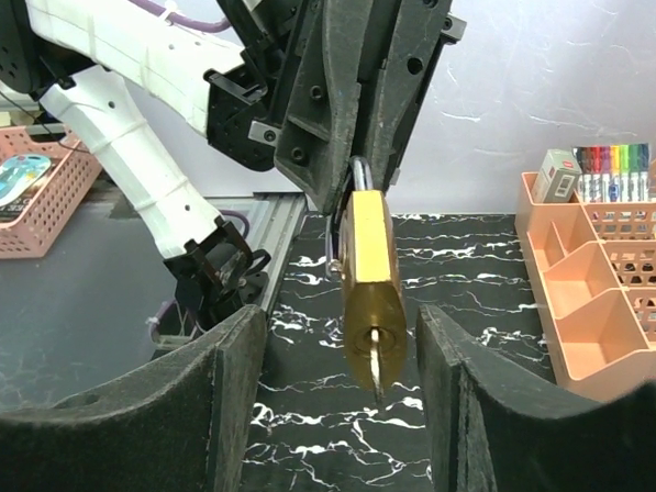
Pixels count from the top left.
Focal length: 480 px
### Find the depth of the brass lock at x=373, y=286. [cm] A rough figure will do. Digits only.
11

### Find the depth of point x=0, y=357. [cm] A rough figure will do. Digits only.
64

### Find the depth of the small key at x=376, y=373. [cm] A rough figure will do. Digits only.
12

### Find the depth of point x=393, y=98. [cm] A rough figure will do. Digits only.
20

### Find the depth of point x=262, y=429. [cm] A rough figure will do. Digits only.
50

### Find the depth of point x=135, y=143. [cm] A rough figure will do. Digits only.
49

